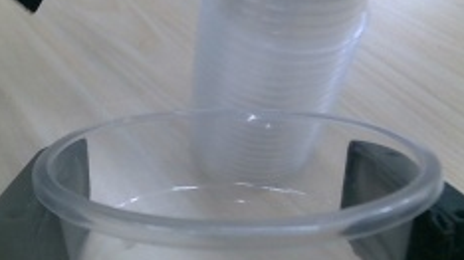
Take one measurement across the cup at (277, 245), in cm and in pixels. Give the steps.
Actual span: about 5.6 cm
Opposite edges: (68, 245), (405, 245)
Span in pixels = 405 - 68 = 337 px
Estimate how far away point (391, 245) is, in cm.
6.8
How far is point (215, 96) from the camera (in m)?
0.20
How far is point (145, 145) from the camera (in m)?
0.14
